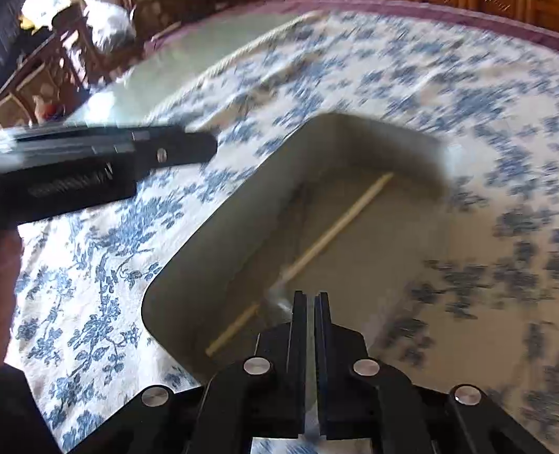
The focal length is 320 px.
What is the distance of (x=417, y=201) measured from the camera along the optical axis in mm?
233

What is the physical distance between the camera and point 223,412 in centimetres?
6.3

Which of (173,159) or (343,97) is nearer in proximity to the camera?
(173,159)

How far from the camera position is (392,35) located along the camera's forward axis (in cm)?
45.6

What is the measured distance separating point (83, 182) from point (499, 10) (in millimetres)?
1280

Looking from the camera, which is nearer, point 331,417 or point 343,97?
point 331,417

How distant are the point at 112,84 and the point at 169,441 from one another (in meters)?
0.85

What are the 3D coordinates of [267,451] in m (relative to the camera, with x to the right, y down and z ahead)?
(-0.010, 0.129, 0.154)

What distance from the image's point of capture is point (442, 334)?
17.0cm

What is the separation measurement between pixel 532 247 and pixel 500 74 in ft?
0.94

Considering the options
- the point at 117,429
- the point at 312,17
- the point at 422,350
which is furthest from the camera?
the point at 312,17

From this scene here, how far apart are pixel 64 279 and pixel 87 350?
3.97 inches

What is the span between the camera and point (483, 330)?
162 millimetres

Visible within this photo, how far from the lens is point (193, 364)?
0.19 metres

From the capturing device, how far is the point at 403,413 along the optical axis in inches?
2.32

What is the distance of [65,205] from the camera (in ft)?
0.28

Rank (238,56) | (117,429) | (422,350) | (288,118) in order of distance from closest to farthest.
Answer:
(117,429) → (422,350) → (288,118) → (238,56)

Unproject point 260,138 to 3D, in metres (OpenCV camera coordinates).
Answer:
(-0.021, -0.094, 0.339)

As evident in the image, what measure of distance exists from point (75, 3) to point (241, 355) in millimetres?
1376

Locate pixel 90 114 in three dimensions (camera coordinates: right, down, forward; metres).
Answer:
(-0.420, -0.240, 0.593)

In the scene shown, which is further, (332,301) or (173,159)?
(332,301)

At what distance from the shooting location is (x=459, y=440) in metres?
0.05

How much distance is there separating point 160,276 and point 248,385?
12.9 centimetres
